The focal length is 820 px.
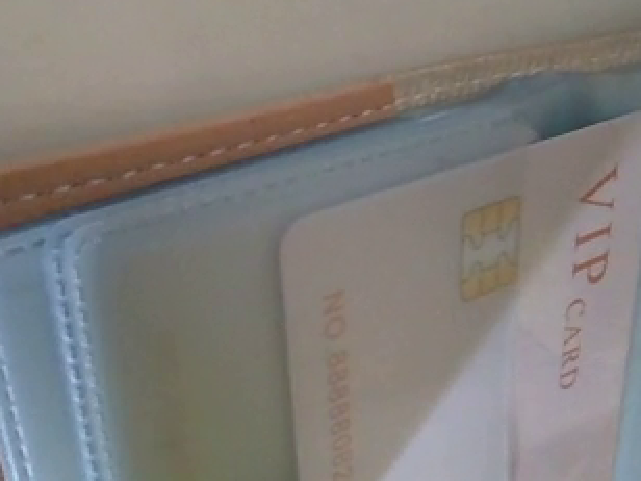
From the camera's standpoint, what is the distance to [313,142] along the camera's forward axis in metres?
0.082

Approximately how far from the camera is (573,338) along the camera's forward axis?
0.367 ft

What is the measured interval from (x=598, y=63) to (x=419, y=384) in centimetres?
4.5

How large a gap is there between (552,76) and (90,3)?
0.055 meters

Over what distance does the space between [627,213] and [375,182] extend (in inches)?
1.75

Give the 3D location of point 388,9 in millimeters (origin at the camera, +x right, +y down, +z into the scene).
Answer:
(7, -24, 86)

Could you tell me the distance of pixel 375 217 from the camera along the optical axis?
0.274 ft

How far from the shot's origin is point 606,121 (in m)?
0.100

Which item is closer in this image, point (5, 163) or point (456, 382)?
point (5, 163)

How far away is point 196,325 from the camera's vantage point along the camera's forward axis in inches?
2.99

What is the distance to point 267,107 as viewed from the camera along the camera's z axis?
8.1 centimetres

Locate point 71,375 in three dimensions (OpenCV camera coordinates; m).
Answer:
(-0.022, 0.012, 0.071)

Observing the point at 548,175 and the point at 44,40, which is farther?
the point at 548,175

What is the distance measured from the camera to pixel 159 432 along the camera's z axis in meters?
0.077

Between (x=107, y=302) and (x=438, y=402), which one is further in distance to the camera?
(x=438, y=402)

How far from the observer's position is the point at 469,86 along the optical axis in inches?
3.67

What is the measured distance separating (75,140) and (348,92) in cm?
2.9

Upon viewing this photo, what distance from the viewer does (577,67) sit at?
0.100 m

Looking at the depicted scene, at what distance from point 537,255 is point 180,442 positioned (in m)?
0.050

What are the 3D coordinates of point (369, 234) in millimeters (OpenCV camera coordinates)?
(5, -1, 84)
